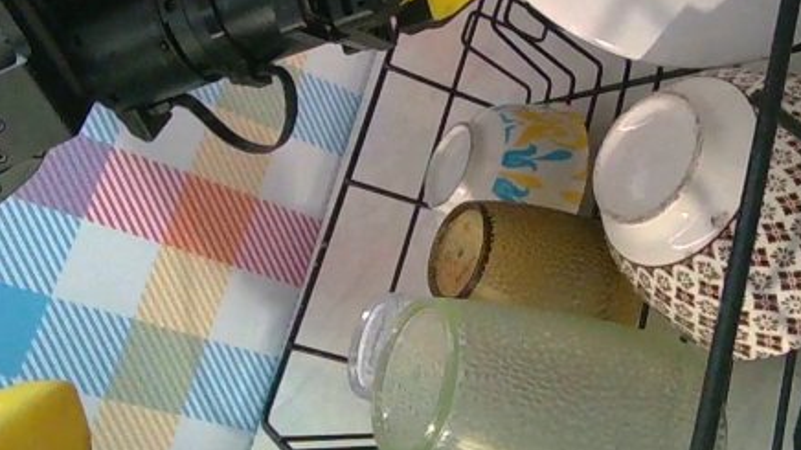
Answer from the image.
<question>The patterned bowl near (x=798, y=234) would vanish from the frame earliest under a pan in which direction, left or right?
[A] right [B] left</question>
<answer>B</answer>
<question>Turn the image upside down: which of the amber cup near (x=559, y=261) or the pale-green cup near (x=586, y=417) would now appear higher?
[A] the amber cup [B] the pale-green cup</question>
<answer>B</answer>
<question>Which direction, left or right, would the amber cup near (x=559, y=261) travel in this view if relocated to the gripper's other side?
[A] left [B] right</question>
<answer>A</answer>
<question>With y pointing up, when moving the mouse from the patterned cup near (x=517, y=157) to the amber cup near (x=559, y=261), is the vertical offset positive or negative?
[A] negative [B] positive</question>
<answer>A</answer>
<question>Hand placement for shoving the pale-green cup near (x=586, y=417) away from the gripper: right or left side of it, from the camera's view?
[A] left [B] right</question>
<answer>A</answer>
